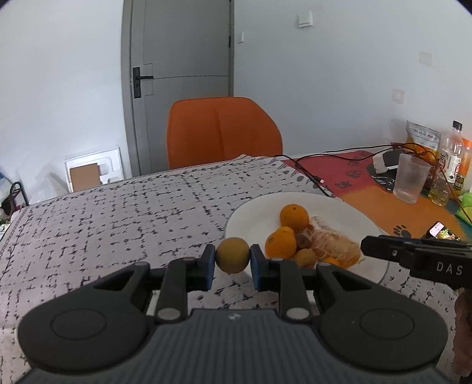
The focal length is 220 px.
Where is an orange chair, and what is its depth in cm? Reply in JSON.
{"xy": [221, 130], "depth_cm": 81.9}
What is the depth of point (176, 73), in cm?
140.9
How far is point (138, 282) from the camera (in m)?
0.076
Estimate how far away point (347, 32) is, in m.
0.658
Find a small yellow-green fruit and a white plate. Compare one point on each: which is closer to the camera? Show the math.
Small yellow-green fruit: pixel (232, 251), depth ≈ 13.3 cm
White plate: pixel (324, 201), depth ≈ 32.0 cm
Comparison: 13.3 < 32.0
Answer: small yellow-green fruit
